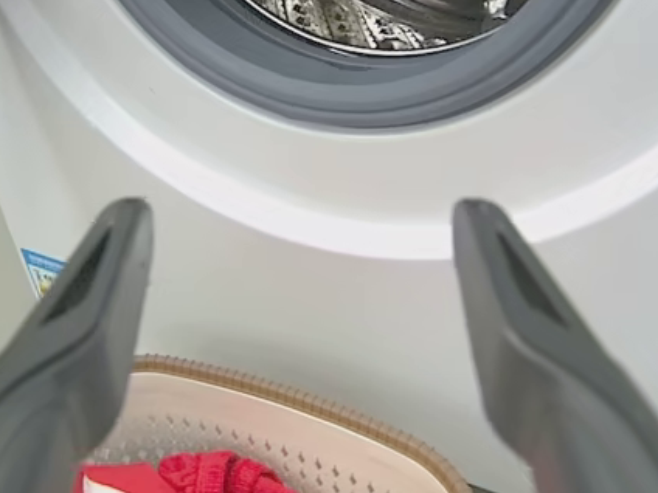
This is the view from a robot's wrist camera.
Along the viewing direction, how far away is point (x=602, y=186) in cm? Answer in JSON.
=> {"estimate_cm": 40.3}
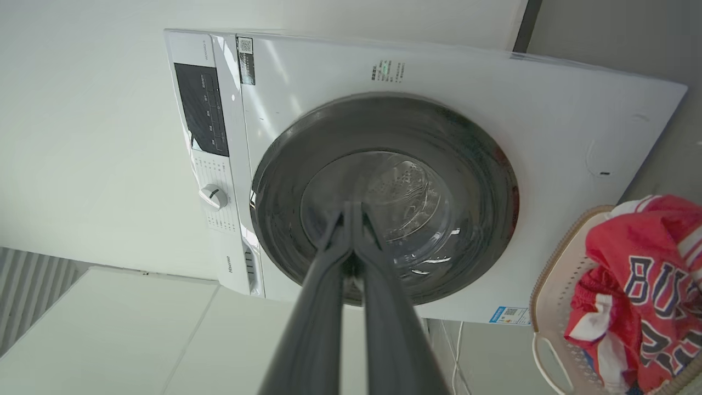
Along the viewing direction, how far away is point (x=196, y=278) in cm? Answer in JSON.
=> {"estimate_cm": 147.5}
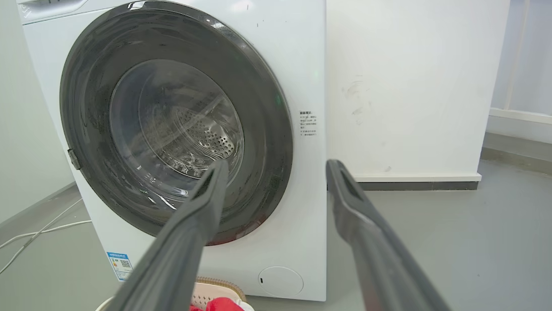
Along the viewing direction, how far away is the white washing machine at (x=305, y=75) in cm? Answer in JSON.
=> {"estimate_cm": 42.1}
